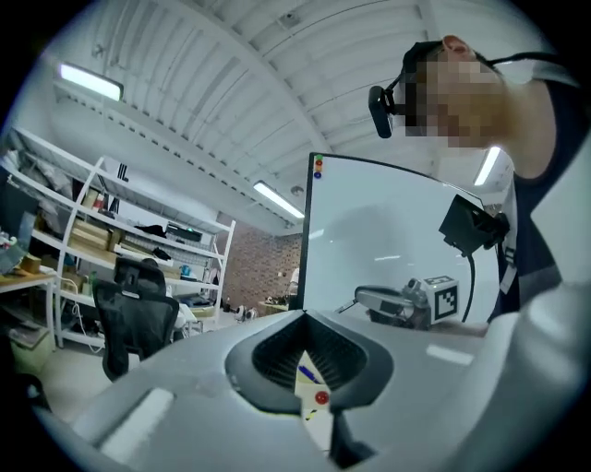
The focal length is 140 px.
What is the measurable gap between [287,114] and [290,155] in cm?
57.5

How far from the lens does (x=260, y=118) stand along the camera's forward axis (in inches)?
50.23

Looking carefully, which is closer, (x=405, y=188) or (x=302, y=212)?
(x=405, y=188)

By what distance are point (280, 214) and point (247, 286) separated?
89.54 inches

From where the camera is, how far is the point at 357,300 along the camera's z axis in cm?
25.9

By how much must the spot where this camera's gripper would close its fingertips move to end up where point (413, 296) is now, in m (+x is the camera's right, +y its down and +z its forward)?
(0.219, 0.063, 0.112)

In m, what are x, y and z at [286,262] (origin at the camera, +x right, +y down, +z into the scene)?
(-0.297, 0.580, 3.307)

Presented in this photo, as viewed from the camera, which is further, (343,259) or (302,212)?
(302,212)

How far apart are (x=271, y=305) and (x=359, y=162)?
287.0 cm

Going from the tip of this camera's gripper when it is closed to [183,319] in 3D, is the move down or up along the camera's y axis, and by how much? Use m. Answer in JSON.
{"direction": "down", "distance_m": 0.535}

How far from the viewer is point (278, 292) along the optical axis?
319.7 centimetres

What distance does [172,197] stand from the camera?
106.15 inches

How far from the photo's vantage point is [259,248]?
3858 millimetres

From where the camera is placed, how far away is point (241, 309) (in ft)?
11.362

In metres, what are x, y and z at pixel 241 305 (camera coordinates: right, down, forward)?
(-1.683, 1.976, 3.687)

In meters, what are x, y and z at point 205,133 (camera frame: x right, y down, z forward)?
(-1.239, -1.396, 1.387)

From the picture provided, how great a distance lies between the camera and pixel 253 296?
354.8 centimetres

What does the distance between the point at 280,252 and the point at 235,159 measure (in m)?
2.292

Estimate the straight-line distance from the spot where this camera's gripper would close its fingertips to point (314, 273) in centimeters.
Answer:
29.0

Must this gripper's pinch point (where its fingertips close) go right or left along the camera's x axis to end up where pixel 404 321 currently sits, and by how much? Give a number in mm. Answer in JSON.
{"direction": "right", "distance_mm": 206}

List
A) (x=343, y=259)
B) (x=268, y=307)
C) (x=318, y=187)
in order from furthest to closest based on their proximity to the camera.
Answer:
1. (x=268, y=307)
2. (x=318, y=187)
3. (x=343, y=259)

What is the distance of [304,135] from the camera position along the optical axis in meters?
1.465

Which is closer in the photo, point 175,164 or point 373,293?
point 373,293

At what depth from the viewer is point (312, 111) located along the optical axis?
1182 millimetres

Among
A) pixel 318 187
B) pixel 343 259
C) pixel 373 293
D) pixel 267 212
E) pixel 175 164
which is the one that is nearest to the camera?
pixel 373 293

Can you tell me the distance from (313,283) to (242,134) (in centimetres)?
196.4

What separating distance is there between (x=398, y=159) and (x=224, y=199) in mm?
2960
